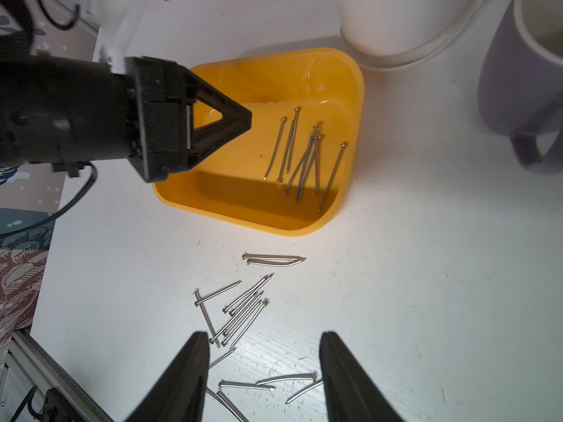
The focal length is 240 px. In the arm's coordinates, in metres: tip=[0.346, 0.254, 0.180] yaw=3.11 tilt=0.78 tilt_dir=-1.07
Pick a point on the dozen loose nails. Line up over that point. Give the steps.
Dozen loose nails: pixel (245, 310)
Going straight down, the gripper lands at: (337, 292)
Offset right in the image ~ -0.108 m
Offset up in the image ~ -0.026 m
Image right, in the arm's axes = (cos(yaw), sin(yaw)) = (cos(3.11), sin(3.11)) = (-1.000, 0.032)
Image up, in the arm's axes = (-sin(yaw), cos(yaw)) = (-0.032, -1.000)
Move = offset right * image right + offset up * image up = -0.108 * (-1.000, 0.032) + (-0.026) * (-0.032, -1.000) = (0.109, 0.023) m
Goal = tip + move = (0.346, 0.254) + (0.109, 0.023) = (0.455, 0.277) m
Distance to move = sqrt(0.109**2 + 0.023**2) = 0.111 m
Already lined up (within 0.02 m)? 0.111 >= 0.02, so no
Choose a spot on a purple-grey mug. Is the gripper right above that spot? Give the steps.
Purple-grey mug: pixel (527, 91)
Going straight down, the gripper lands at: (337, 292)
Offset right in the image ~ 0.127 m
Offset up in the image ~ 0.122 m
Image right, in the arm's axes = (cos(yaw), sin(yaw)) = (cos(3.11), sin(3.11)) = (-1.000, 0.032)
Image up, in the arm's axes = (-sin(yaw), cos(yaw)) = (-0.032, -1.000)
Move = offset right * image right + offset up * image up = 0.127 * (-1.000, 0.032) + 0.122 * (-0.032, -1.000) = (-0.131, -0.118) m
Goal = tip + move = (0.346, 0.254) + (-0.131, -0.118) = (0.215, 0.136) m
Distance to move = sqrt((-0.131)**2 + (-0.118)**2) = 0.176 m
Lined up (within 0.02 m)? 0.176 >= 0.02, so no
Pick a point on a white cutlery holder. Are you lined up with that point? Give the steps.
White cutlery holder: pixel (396, 25)
Going straight down, the gripper lands at: (337, 292)
Offset right in the image ~ 0.068 m
Offset up in the image ~ 0.211 m
Image right, in the arm's axes = (cos(yaw), sin(yaw)) = (cos(3.11), sin(3.11)) = (-1.000, 0.032)
Image up, in the arm's axes = (-sin(yaw), cos(yaw)) = (-0.032, -1.000)
Move = offset right * image right + offset up * image up = 0.068 * (-1.000, 0.032) + 0.211 * (-0.032, -1.000) = (-0.075, -0.209) m
Goal = tip + move = (0.346, 0.254) + (-0.075, -0.209) = (0.271, 0.045) m
Distance to move = sqrt((-0.075)**2 + (-0.209)**2) = 0.222 m
Lined up (within 0.02 m)? 0.222 >= 0.02, so no
